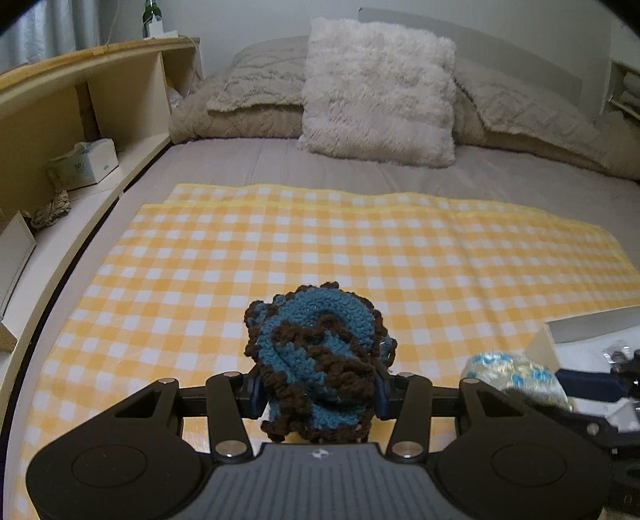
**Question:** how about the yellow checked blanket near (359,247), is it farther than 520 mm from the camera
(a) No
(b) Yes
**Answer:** a

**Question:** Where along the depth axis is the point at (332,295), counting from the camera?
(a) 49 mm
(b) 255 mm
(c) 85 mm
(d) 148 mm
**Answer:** d

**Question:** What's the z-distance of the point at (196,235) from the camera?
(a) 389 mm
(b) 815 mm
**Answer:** a

